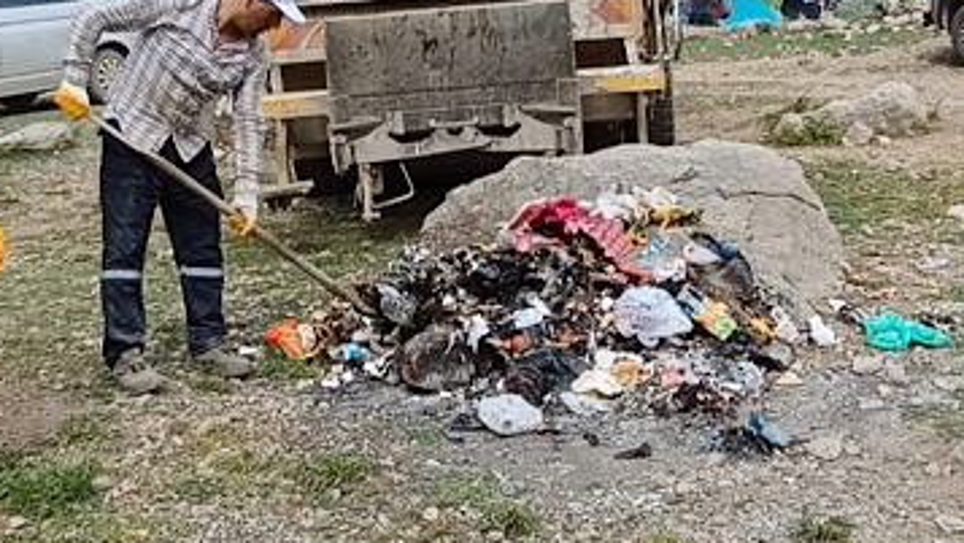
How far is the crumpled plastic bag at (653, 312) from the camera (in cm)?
483.2
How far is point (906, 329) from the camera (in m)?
5.00
